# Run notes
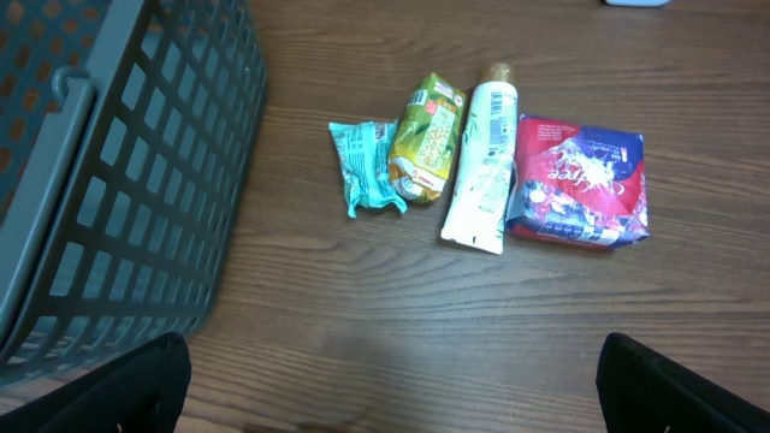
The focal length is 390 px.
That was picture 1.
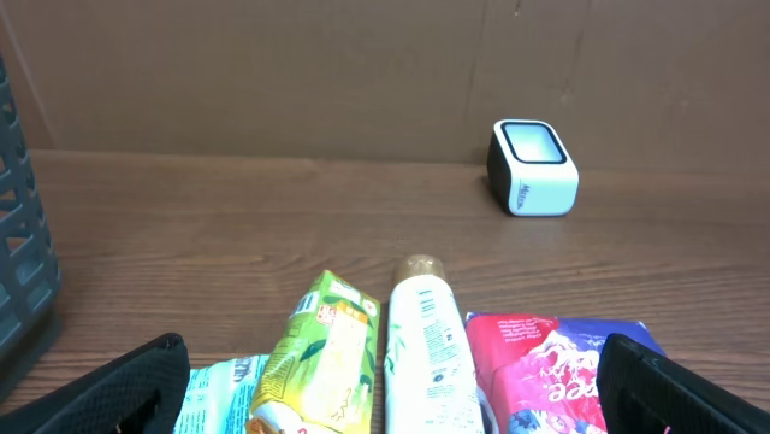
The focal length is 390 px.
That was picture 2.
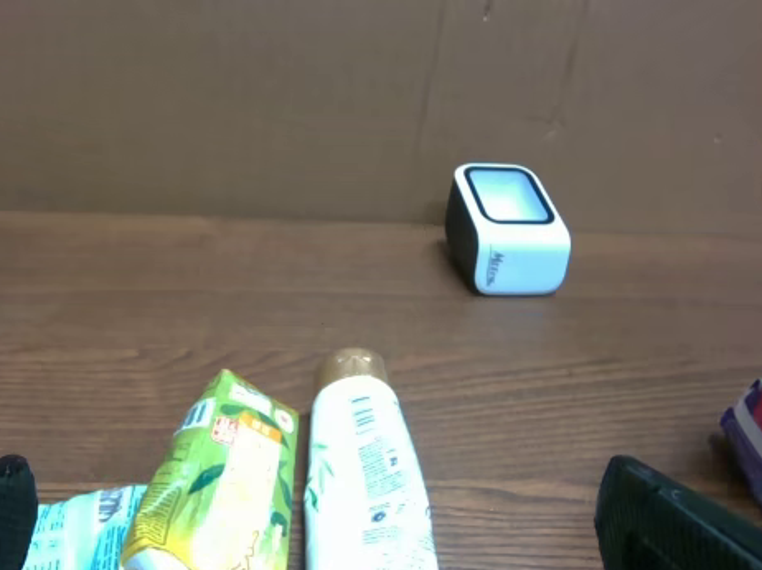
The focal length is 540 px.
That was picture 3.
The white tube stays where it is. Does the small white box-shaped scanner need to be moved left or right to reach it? left
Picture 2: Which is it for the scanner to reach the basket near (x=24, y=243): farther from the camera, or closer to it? closer
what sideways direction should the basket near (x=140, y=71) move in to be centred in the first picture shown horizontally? right
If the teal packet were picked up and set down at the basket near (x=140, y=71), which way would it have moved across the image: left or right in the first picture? left
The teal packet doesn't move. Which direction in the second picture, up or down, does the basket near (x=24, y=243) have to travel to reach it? down
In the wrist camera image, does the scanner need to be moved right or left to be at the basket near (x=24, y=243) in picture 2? left
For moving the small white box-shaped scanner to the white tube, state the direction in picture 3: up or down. down
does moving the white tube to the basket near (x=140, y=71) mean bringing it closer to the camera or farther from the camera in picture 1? closer
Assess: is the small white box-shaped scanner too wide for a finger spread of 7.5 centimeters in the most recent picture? Yes.
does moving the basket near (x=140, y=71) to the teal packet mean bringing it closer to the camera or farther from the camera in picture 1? farther
